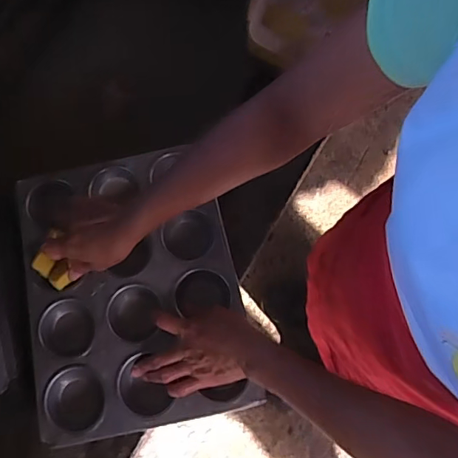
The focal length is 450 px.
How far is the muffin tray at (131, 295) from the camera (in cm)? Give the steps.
Edge pixels: (99, 163), (154, 428)
Real size ≈ 34.1 cm
Size in pixels = √((154 − 99)² + (428 − 163)²) = 271 px
Distance = focal length × real size / size in pixels = 450 × 34.1 / 271 = 56.6 cm
